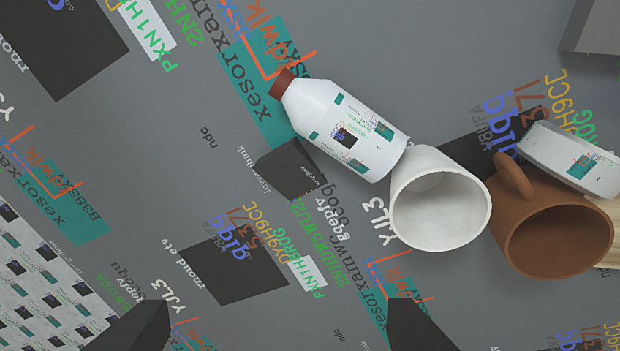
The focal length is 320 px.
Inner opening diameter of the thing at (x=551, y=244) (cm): 7.9
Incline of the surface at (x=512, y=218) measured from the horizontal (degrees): 89
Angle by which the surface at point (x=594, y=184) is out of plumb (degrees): 86
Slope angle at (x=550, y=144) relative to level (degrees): 64
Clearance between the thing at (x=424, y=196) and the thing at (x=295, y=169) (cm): 7.3
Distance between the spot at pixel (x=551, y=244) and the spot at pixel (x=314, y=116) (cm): 27.5
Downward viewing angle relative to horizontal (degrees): 64
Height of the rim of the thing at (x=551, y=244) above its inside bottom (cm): 8.0
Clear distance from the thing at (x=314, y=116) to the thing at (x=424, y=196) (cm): 0.9
